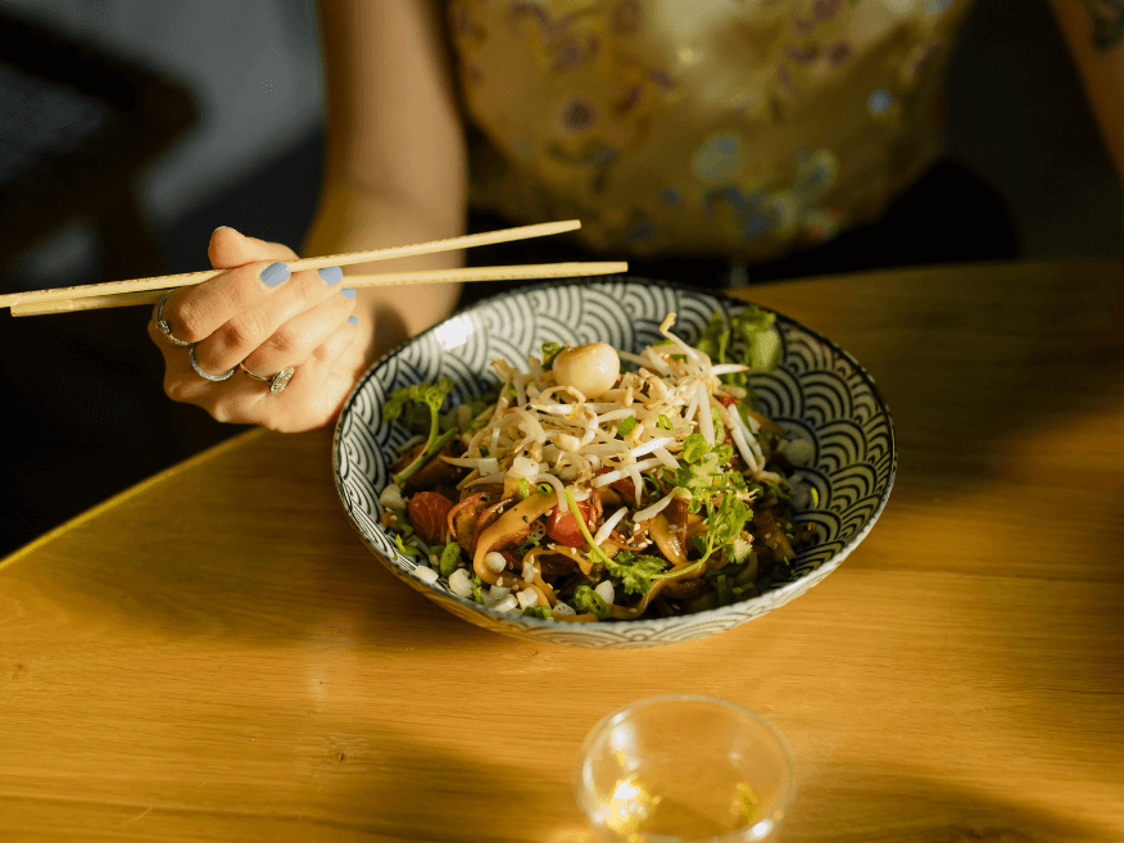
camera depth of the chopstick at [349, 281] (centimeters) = 40.2
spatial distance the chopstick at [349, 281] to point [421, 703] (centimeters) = 14.4
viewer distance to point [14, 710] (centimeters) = 35.1
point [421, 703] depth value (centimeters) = 35.2
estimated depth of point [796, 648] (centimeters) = 36.7
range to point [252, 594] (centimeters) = 38.7
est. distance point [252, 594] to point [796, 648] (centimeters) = 17.6
